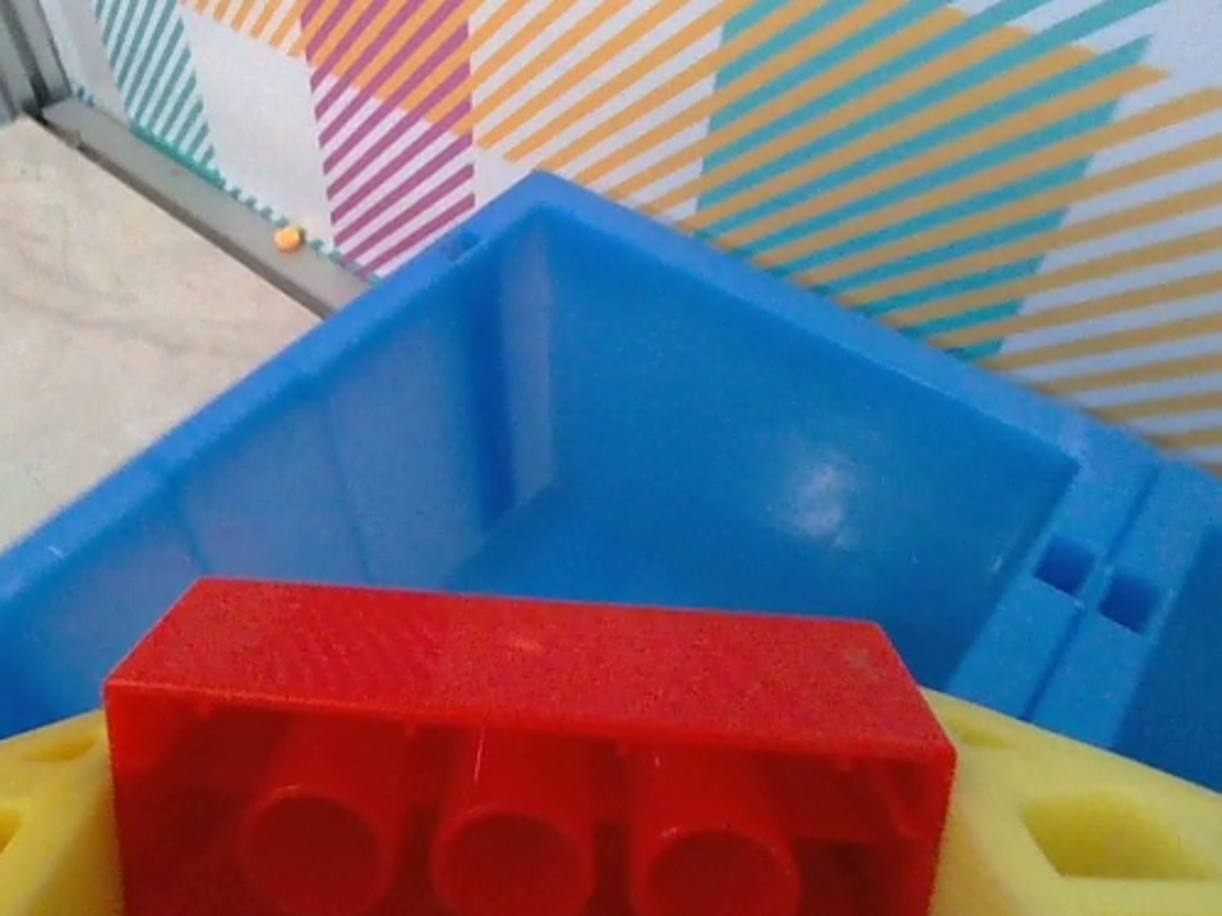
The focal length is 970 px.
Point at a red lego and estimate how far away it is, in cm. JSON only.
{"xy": [373, 780], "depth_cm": 7.1}
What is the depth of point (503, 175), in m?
0.321
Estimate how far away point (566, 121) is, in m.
0.287
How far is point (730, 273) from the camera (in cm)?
21.7
